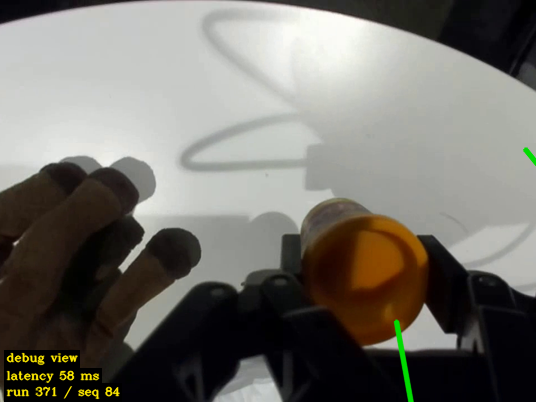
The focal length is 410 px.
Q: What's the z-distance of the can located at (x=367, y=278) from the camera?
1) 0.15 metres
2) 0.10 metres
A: 1)
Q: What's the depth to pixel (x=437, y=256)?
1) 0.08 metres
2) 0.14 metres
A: 2)
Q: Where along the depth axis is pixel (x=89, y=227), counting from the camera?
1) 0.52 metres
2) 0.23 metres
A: 2)
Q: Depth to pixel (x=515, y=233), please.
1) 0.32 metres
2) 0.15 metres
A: 1)
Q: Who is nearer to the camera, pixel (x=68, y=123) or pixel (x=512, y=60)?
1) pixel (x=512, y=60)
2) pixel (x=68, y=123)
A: 2)
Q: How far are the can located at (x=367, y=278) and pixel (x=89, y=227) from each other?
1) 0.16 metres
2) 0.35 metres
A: 1)
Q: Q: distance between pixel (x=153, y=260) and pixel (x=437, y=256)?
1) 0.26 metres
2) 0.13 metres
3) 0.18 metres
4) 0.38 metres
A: 3)
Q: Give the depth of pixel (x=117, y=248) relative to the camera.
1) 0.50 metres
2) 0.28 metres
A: 2)
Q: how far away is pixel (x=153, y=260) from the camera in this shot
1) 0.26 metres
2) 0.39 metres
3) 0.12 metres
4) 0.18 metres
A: 1)
